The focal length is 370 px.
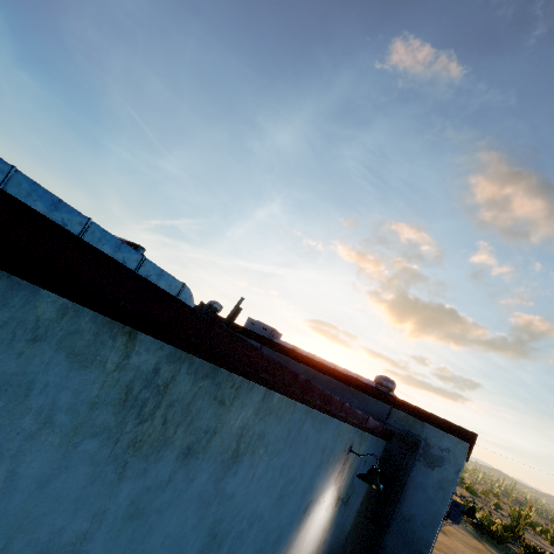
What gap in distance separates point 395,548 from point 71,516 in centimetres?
833

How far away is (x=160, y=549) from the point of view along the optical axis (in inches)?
111

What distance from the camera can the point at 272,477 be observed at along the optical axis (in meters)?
4.13

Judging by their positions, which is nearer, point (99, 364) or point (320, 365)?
point (99, 364)

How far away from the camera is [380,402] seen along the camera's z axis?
30.8 ft

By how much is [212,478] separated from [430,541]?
7153mm

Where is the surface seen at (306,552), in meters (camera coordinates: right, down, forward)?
(0.50, 4.63, 6.08)

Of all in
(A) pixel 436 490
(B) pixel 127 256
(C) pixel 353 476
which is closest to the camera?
(B) pixel 127 256

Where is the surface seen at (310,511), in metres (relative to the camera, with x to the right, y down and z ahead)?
(0.51, 3.62, 5.60)

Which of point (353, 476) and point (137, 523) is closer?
point (137, 523)

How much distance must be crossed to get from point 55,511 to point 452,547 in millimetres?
27840

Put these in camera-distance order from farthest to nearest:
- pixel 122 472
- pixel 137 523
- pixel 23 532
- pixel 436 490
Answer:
pixel 436 490 > pixel 137 523 > pixel 122 472 > pixel 23 532

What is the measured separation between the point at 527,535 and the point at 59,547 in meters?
75.0

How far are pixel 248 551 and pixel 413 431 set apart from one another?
5883mm

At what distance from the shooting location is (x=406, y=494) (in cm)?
829

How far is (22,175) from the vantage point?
4.11 meters

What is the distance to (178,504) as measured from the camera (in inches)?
112

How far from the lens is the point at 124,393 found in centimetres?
213

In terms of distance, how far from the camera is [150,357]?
2.21 m

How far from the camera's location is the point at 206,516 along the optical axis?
321 cm

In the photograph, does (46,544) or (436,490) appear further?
(436,490)

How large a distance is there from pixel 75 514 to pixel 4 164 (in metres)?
3.60

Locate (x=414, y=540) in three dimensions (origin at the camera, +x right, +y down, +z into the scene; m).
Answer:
(2.96, 5.71, 7.86)
